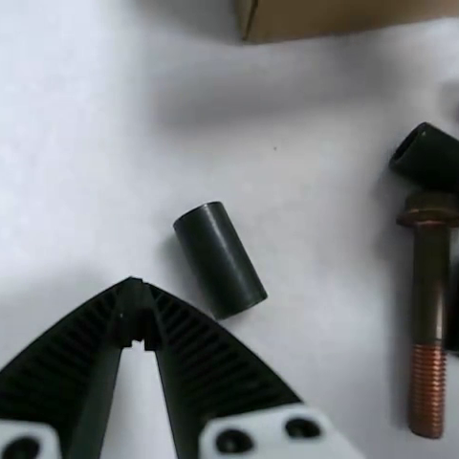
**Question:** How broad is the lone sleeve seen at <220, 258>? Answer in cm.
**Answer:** 1.7 cm

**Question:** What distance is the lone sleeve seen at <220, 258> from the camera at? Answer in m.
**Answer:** 0.134 m

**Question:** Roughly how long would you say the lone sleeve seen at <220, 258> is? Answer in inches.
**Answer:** 1.4 in

